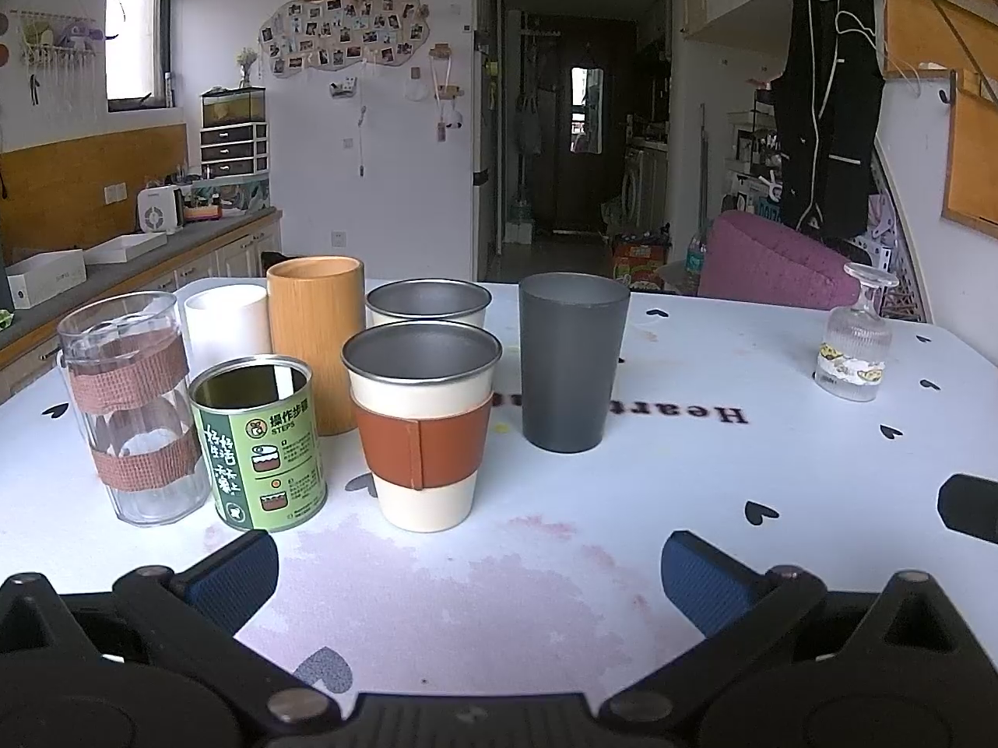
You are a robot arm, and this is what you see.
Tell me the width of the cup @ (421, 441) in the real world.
69 mm
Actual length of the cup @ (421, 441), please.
117 mm
